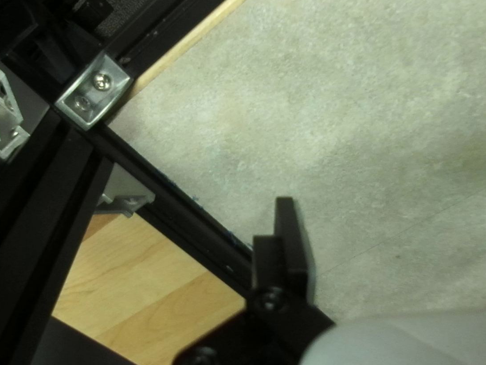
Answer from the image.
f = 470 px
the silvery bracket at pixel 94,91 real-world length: 3.4 cm
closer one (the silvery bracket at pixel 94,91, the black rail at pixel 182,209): The silvery bracket
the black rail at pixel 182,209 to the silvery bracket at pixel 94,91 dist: 7.9 cm
